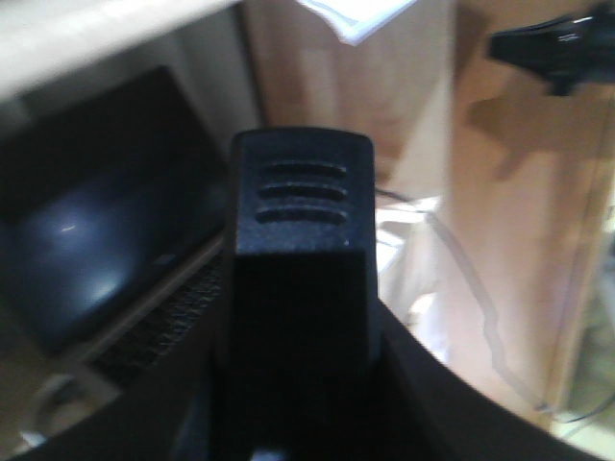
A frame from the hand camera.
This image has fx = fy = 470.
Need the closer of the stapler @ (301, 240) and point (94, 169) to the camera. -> stapler @ (301, 240)
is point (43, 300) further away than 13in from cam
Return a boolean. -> true
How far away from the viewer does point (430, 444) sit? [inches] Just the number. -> 3.2
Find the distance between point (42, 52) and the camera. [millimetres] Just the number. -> 159
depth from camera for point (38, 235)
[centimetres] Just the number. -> 48.7
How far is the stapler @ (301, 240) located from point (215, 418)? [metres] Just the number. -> 0.037
